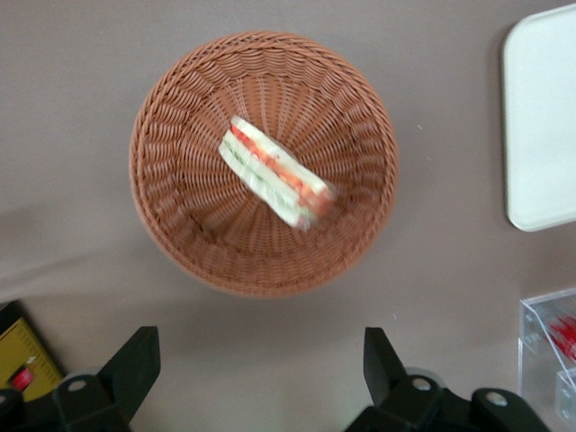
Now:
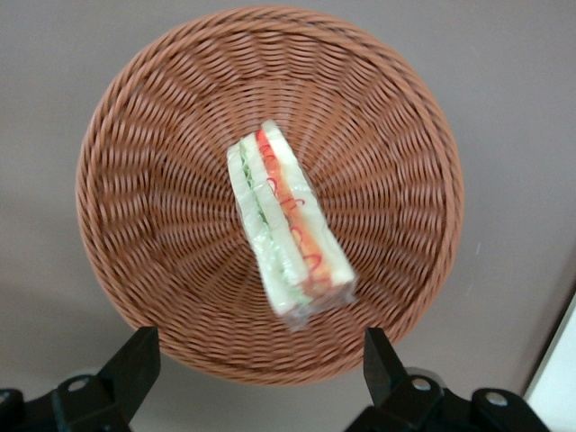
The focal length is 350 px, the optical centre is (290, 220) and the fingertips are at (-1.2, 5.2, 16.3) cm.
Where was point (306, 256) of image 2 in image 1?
[294, 187]
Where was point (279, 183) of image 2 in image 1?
[259, 152]
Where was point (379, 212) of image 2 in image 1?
[336, 138]
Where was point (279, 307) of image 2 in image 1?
[291, 221]
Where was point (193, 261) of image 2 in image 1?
[233, 233]
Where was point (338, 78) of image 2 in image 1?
[263, 65]
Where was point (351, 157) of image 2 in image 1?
[298, 111]
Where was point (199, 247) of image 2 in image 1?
[233, 221]
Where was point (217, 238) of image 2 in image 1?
[241, 209]
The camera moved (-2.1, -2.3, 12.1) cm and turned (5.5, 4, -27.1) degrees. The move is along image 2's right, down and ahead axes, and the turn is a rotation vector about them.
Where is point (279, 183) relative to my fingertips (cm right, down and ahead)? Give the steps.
Match in image 1: (259, 152)
Lens distortion: small
With the camera's turn undone = (259, 152) rotated by (-5.5, -4, 27.1) degrees = (262, 173)
Disparity in x = 262 - 279 = -17 px
Pixels from centre = 262 - 290 = -28 px
Depth = (focal length · move right - pixels from centre · move ahead) / disparity = (350 · (-2.1) - (-28) · 12.1) / (-17) = (-735 - (-338.8)) / (-17) = -396.2 / (-17) = 23.3 cm
Right of the camera = (x - centre x) · depth / focal length = (279 - 290) · 23.3 / 350 = -0.7 cm
Down from the camera = (y - centre y) · depth / focal length = (183 - 220) · 23.3 / 350 = -2.5 cm
From the fingertips = (right, down, depth) - fingertips = (-0.7, -2.5, 23.3) - (-1.2, 5.2, 16.3) = (0.5, -7.7, 7.0) cm
Between the fingers? no
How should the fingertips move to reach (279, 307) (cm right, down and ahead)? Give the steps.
Match in image 1: (291, 221)
Lens distortion: small
With the camera's turn undone = (291, 221) rotated by (-5.5, -4, 27.1) degrees = (259, 248)
Disparity in y = 248 - 307 = -59 px
Pixels from centre = 248 - 220 = 28 px
Depth = (focal length · move down - pixels from centre · move ahead) / disparity = (350 · (-2.3) - 28 · 12.1) / (-59) = (-805 - 338.8) / (-59) = -1143.8 / (-59) = 19.4 cm
Right of the camera = (x - centre x) · depth / focal length = (279 - 290) · 19.4 / 350 = -0.6 cm
Down from the camera = (y - centre y) · depth / focal length = (307 - 220) · 19.4 / 350 = 4.8 cm
From the fingertips = (right, down, depth) - fingertips = (-0.6, 4.8, 19.4) - (-1.2, 5.2, 16.3) = (0.6, -0.4, 3.1) cm
Between the fingers? no
